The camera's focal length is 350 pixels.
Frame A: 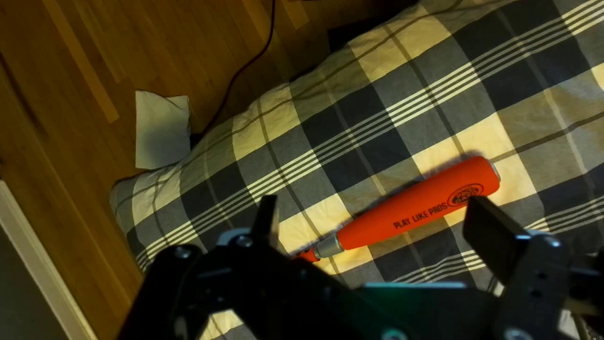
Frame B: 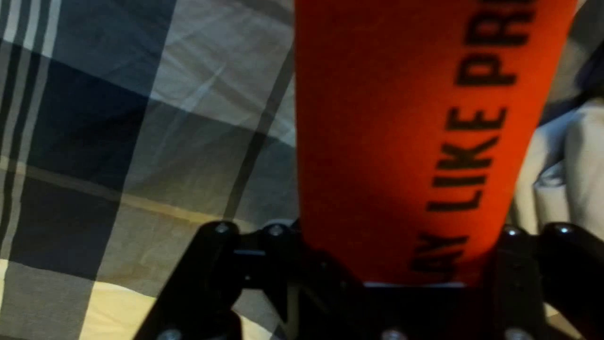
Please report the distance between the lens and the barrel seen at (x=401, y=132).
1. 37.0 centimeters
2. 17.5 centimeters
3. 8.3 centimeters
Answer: 3
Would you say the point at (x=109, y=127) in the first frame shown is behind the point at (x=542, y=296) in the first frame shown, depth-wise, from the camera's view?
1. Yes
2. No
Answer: 1
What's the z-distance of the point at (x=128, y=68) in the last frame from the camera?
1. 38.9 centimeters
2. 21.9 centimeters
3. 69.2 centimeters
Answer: 2
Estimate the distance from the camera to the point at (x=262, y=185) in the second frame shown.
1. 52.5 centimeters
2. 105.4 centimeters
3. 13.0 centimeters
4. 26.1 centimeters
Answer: 4
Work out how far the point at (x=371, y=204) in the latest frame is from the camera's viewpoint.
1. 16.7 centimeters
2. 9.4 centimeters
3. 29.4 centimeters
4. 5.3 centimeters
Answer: 2
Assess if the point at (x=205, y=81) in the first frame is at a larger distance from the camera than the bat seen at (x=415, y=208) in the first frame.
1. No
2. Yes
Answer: 2
